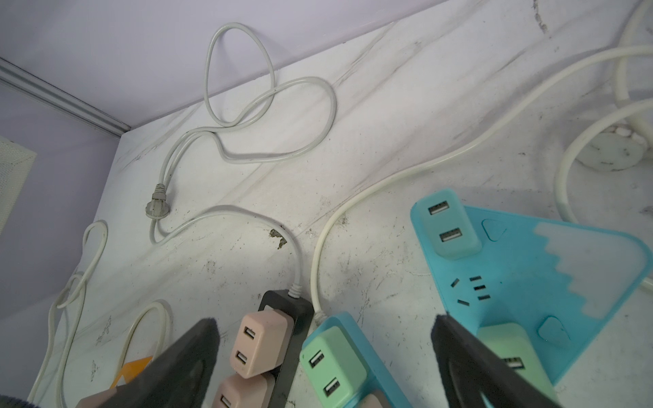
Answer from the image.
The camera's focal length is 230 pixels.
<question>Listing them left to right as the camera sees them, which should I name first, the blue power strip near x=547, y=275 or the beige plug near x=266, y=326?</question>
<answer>the beige plug</answer>
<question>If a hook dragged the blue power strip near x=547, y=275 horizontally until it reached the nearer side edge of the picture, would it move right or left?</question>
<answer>right</answer>
